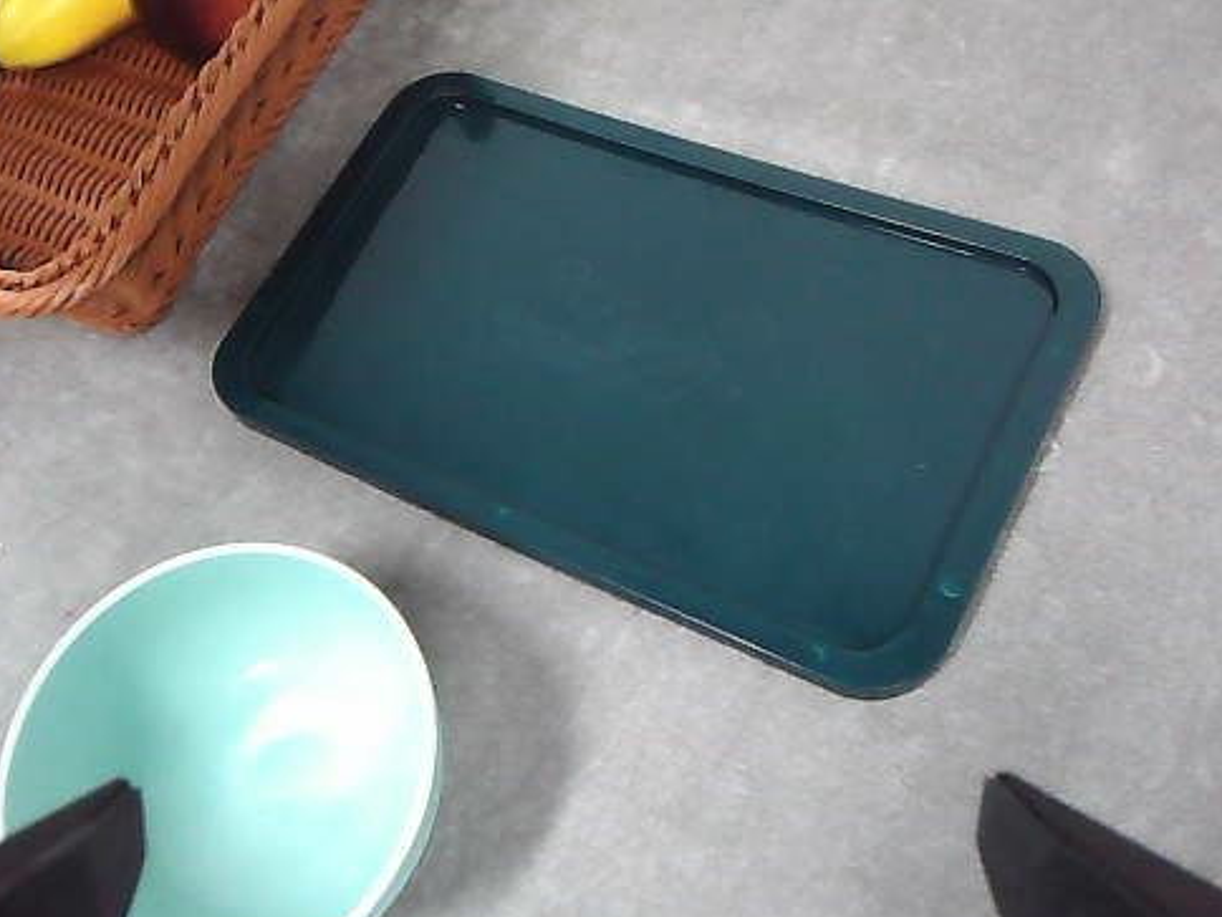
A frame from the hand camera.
- distance the dark tray at x=667, y=367 and the mint-green bowl at x=210, y=771
Measure in mm. Number only.
= 192
- how long is the dark tray actually, not in the image
Measure in mm. Number only.
= 270
